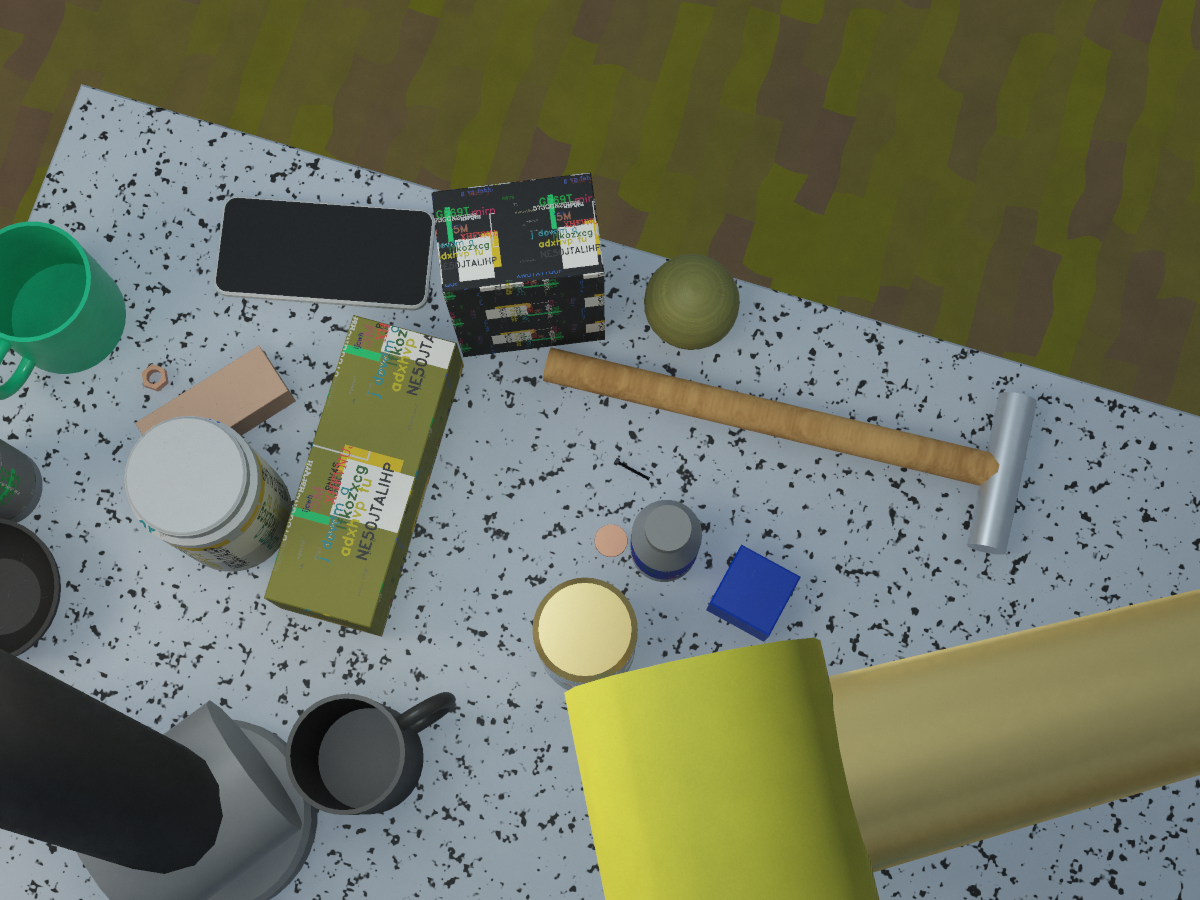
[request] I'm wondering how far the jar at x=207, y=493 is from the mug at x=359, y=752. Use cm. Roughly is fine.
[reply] 23
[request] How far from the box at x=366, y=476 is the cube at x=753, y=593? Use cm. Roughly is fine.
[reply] 27
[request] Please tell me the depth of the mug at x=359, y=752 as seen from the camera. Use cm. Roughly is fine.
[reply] 122
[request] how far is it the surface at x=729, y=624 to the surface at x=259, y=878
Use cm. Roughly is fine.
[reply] 36
